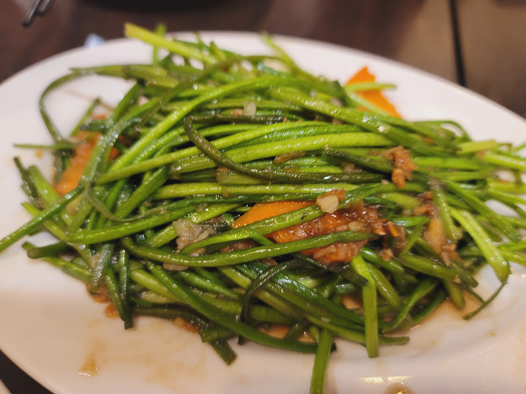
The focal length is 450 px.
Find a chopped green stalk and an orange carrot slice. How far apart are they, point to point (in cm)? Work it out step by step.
Chopped green stalk: pixel (368, 306), depth ≈ 15.0 cm
Orange carrot slice: pixel (268, 211), depth ≈ 16.1 cm
Gap across the image ≈ 4.6 cm
Depth gap = 16.1 − 15.0 = 1.1 cm
Total distance = √(gap across the image² + depth gap²) = √(4.6² + 1.1²) = 4.7 cm
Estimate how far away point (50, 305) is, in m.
0.15
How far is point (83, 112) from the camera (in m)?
0.21
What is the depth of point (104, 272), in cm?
15.8
